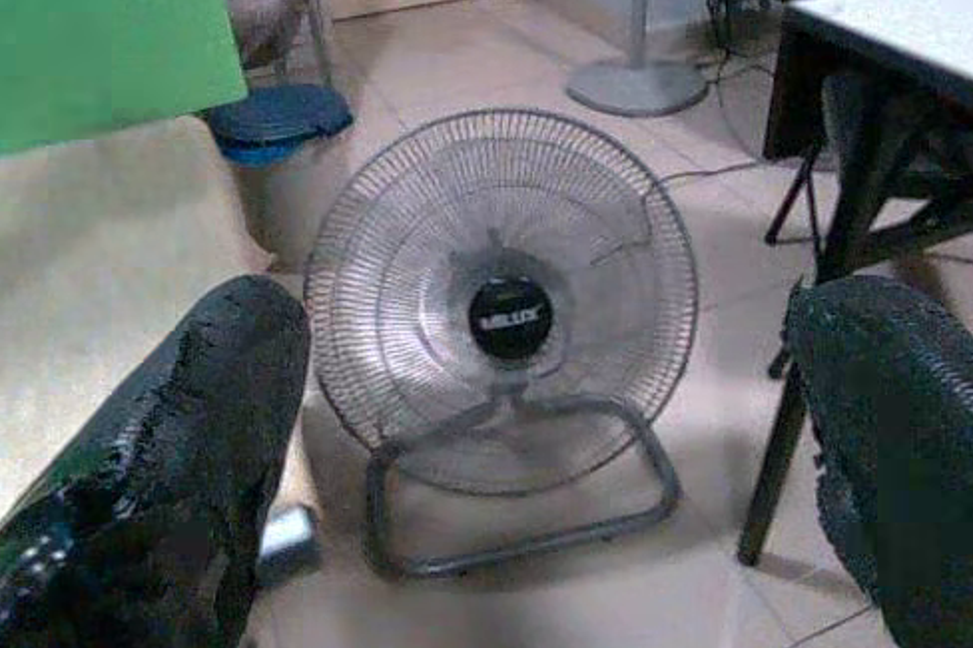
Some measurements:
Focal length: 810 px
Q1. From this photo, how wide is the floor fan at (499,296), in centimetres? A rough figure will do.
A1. 44 cm wide.

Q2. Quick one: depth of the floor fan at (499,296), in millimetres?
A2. I'd estimate 841 mm.

